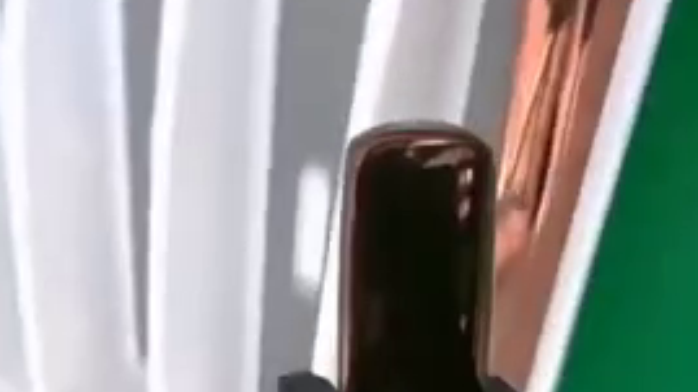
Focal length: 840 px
In this photo, does the point at (102, 263) lie less than 13 centimetres from the point the shot was taken from? (Y/N)
N
Is it the case that the point at (224, 343) is closer to the camera than the point at (421, 388)? (Y/N)
N
Which is at a greater distance from the camera, the point at (193, 273) or the point at (125, 302)?
The point at (125, 302) lies farther out.
camera to the point at (268, 84) distance pls
I need it in cm.
The camera is 24.4 centimetres from the point at (268, 84).
Distance, the point at (421, 388) to the point at (125, 302)? I need it in cm.
Best guess: 23.9 centimetres.
I want to know how far the point at (14, 341) is from the camera. I need it in cm.
Maybe 34.6 centimetres.
what is distance between the point at (224, 343) and the point at (102, 263)
I need it in cm.
They're about 5.8 centimetres apart.
